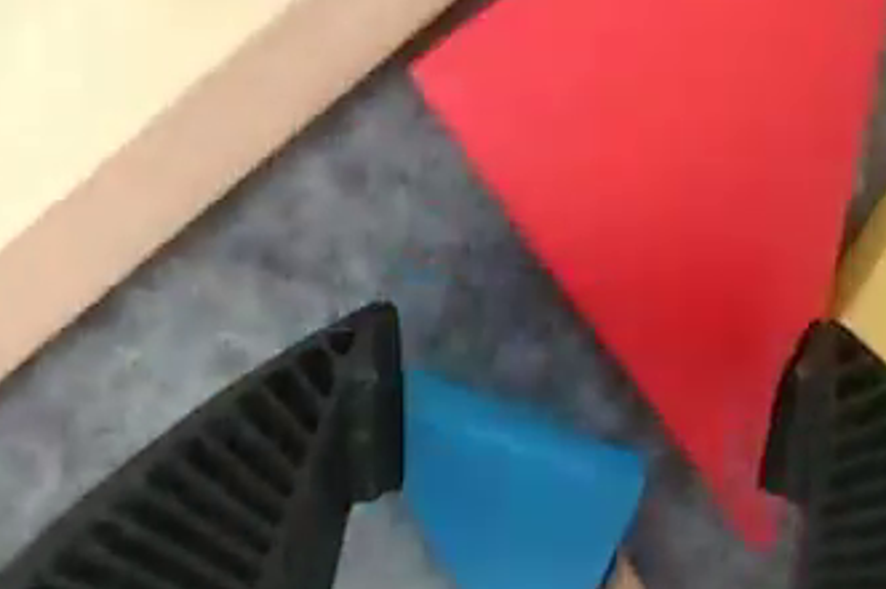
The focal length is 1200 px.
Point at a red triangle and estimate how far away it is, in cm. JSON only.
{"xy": [660, 105], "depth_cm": 12.6}
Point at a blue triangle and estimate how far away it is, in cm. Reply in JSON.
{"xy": [524, 505], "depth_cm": 13.2}
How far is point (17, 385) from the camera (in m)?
0.133
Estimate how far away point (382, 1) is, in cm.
12.2
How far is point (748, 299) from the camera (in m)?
0.132
